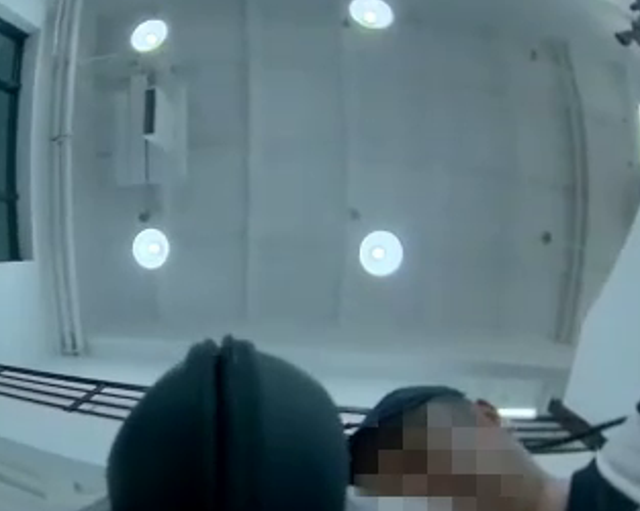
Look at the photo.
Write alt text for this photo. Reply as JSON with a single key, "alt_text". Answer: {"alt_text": "View looking up at a pale ceiling with round lights, with a dark rounded object and a person with a blurred-out face at the bottom"}
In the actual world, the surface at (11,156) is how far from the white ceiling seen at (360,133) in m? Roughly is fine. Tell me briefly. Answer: Roughly 4.4 m in a straight line.
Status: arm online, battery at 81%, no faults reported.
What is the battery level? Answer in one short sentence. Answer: The battery is at 81%.
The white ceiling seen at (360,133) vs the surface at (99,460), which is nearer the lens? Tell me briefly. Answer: The surface at (99,460) is closest.
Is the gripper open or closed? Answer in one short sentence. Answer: If the dark rounded shape at the bottom is the gripper, it looks closed, as its two halves meet at a seam.
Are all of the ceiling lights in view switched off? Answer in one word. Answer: No
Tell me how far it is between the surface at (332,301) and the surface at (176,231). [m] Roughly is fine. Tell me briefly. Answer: The distance is about 2.3 m.
